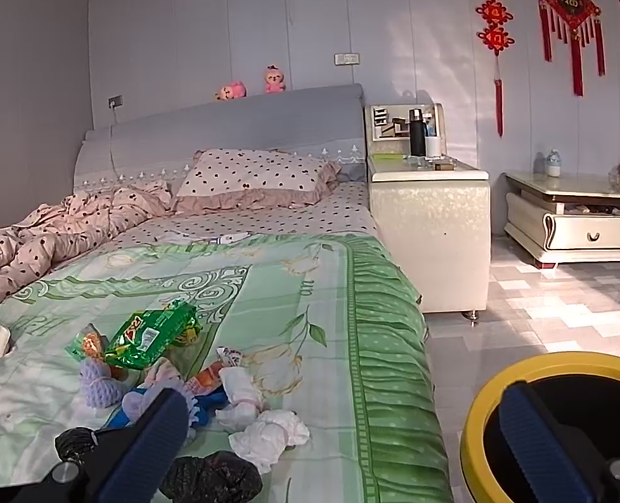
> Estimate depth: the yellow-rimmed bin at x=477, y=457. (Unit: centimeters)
26.7 cm
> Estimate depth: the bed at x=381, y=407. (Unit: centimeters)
38.4 cm
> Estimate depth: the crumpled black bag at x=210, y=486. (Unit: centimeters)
24.9 cm
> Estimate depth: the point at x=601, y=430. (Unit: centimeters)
33.0 cm
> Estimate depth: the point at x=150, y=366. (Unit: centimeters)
46.9 cm
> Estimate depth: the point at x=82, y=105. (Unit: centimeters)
245.5 cm
